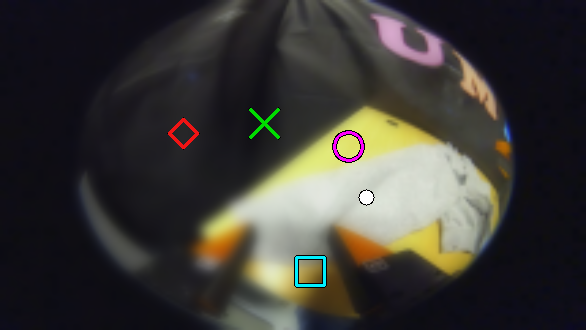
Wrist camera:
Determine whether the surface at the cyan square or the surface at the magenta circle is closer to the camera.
surface at the cyan square
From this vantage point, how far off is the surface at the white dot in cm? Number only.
17.6
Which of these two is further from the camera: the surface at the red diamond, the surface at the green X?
surface at the green X
